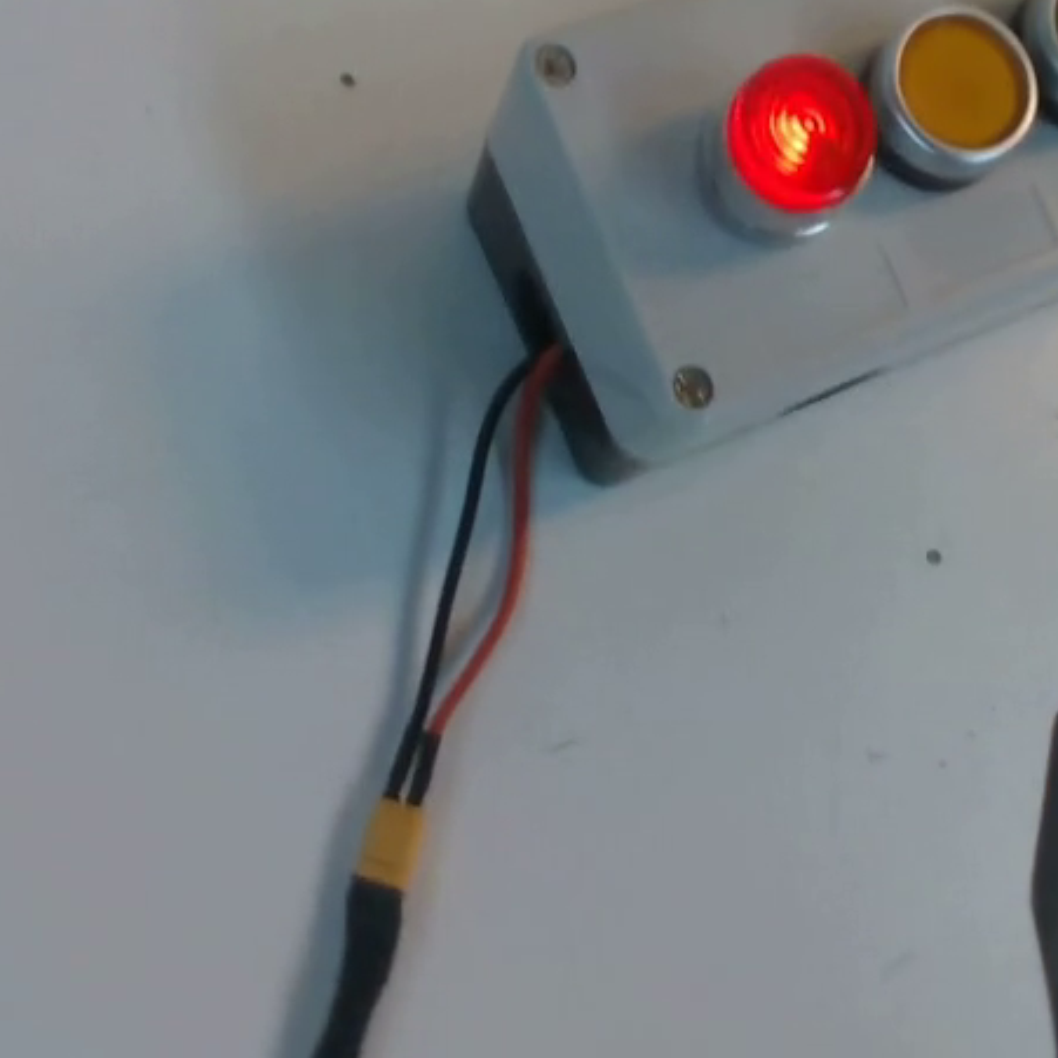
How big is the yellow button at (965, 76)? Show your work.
Actual size ~ 2.4 cm
Edge pixels: (965, 17), (965, 148)
Size in pixels = 148 - 17 = 131 px
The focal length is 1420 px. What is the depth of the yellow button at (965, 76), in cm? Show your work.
Depth = focal length * actual size / size in pixels = 1420 * 2.4 / 131 = 26.0 cm
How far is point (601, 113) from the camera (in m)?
0.244
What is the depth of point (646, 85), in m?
0.247
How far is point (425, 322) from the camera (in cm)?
30.1
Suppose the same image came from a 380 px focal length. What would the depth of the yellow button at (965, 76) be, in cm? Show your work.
Depth = focal length * actual size / size in pixels = 380 * 2.4 / 131 = 7.0 cm
